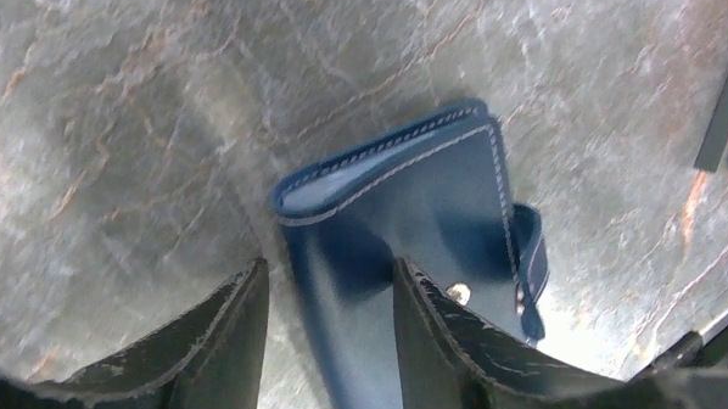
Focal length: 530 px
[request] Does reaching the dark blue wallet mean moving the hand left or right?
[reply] right
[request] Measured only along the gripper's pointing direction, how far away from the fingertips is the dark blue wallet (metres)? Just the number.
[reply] 0.012
